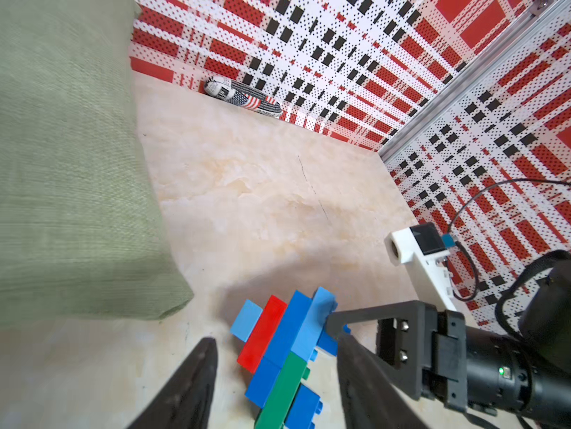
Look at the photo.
<question>distance from camera to the heart @ (282,346), in mm?</question>
<answer>218</answer>
<question>Distance, point (457,187) to the heart @ (282,346), in mm?</question>
<answer>656</answer>
<question>Please determine how far apart point (326,403) and point (432,252) are. In mm, please.</question>
<answer>192</answer>
<question>Tell me the distance from the viewpoint to point (394,138). In mm, please.</question>
<answer>754</answer>
<question>For this image, is point (457,187) less than 270 mm away from the camera? Answer yes or no.</question>
<answer>No.</answer>
<question>what depth is point (432,252) at
In mm, please.</question>
<answer>238</answer>
<question>What's the depth to point (508,379), in mm?</question>
<answer>191</answer>
<question>What's the distance from my viewpoint to point (345,183), in mm?</question>
<answer>550</answer>
